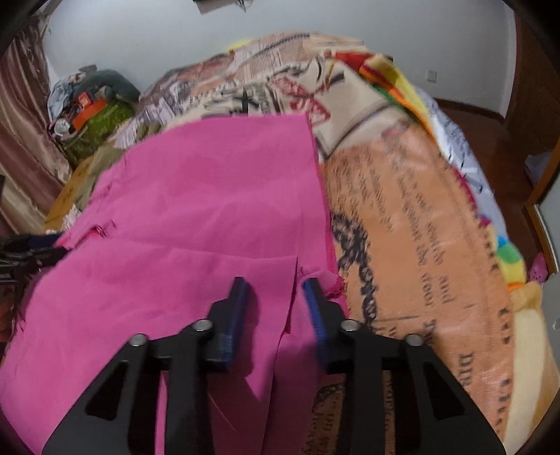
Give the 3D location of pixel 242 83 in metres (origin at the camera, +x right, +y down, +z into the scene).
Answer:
(-0.087, -0.345, 0.429)

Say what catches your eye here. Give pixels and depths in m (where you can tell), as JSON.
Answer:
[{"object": "pants", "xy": [209, 209], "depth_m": 0.174}, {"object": "green bag", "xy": [101, 118]}]

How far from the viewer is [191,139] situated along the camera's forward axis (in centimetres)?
22.1

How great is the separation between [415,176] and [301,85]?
0.721 ft

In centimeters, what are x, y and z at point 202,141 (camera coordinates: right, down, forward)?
(-8.6, -9.8, 22.0)

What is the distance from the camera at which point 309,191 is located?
189 mm

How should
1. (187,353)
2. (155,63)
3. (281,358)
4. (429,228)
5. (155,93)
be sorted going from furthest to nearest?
(155,63) → (155,93) → (429,228) → (281,358) → (187,353)

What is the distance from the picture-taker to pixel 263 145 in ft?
0.709

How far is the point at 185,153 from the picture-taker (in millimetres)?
215

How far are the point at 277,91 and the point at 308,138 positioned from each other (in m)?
0.134

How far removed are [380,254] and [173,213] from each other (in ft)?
0.569

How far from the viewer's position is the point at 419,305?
103mm

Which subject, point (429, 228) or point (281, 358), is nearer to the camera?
point (281, 358)

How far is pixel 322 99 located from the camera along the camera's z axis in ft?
0.789

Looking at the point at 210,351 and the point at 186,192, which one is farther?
the point at 186,192

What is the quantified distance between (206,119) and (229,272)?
0.648 feet

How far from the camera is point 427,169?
5.69 inches

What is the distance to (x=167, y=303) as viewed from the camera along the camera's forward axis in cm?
11.3
